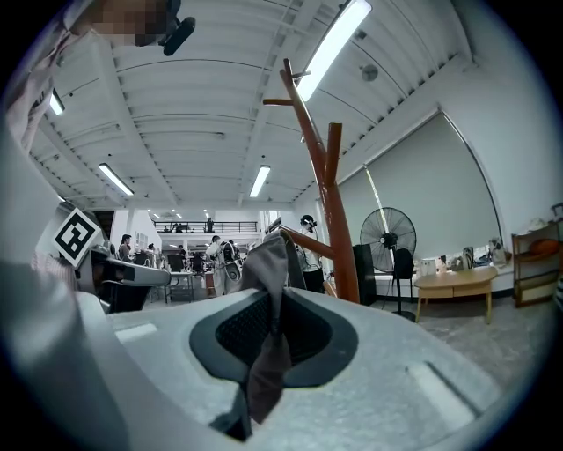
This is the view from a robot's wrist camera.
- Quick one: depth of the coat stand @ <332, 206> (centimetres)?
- 19.4 cm.
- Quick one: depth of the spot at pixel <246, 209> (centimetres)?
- 409.0 cm.
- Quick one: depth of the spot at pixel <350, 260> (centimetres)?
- 17.3 cm.
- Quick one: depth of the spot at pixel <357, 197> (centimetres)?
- 258.2 cm.
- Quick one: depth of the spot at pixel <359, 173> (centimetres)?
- 250.4 cm.
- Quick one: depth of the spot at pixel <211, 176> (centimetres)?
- 272.9 cm.
